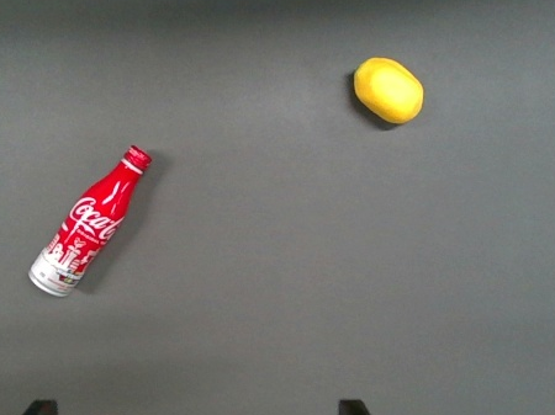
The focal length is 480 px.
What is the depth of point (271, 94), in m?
0.54
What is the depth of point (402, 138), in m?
0.55
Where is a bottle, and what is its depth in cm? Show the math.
Pixel: (89, 223)
Endpoints: (42, 289), (144, 151)
Size in pixels = sqrt((144 - 42)^2 + (289 - 151)^2) = 172 px
Physical size ≈ 19.6 cm
Distance from the camera = focal length * physical size / size in pixels = 480 * 19.6 / 172 = 54.7 cm
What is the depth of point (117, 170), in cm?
52.4
